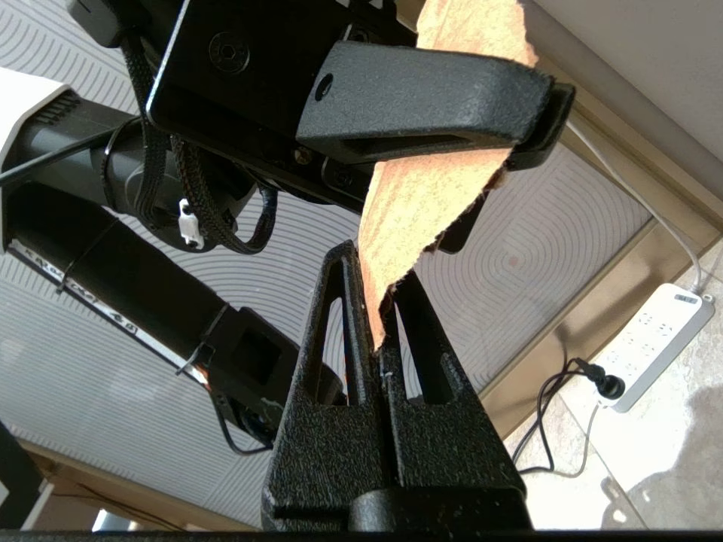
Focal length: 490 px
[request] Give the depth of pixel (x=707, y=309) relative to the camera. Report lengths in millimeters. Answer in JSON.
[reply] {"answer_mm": 819}
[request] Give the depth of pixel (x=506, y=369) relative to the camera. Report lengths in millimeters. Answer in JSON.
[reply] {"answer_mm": 991}
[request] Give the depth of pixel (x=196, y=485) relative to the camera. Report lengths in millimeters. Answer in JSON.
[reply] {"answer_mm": 1071}
